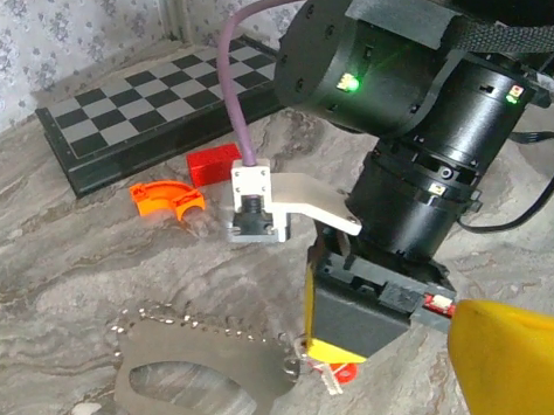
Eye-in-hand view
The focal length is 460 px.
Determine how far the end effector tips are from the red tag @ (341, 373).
259 millimeters.
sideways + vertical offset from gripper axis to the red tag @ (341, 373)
Right: 86 millimeters and down: 194 millimeters.
